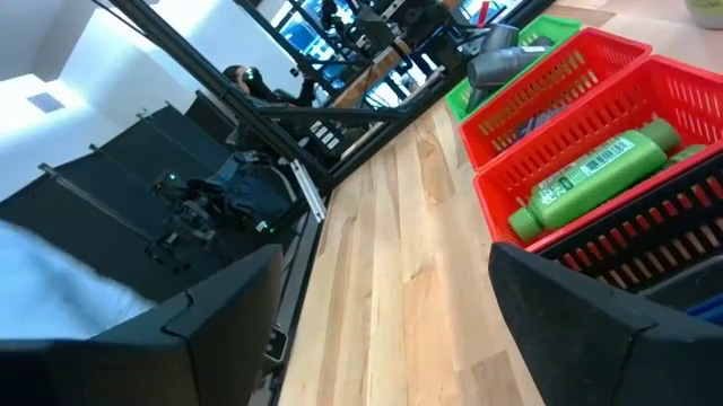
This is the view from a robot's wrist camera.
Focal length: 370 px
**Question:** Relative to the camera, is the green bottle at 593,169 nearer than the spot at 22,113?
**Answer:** yes

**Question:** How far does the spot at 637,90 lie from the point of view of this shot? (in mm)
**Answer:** 265

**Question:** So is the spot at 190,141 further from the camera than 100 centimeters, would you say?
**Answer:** yes

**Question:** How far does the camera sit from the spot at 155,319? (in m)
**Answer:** 0.06

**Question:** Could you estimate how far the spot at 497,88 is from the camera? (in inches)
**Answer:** 16

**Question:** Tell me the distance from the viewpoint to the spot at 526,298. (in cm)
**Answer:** 10

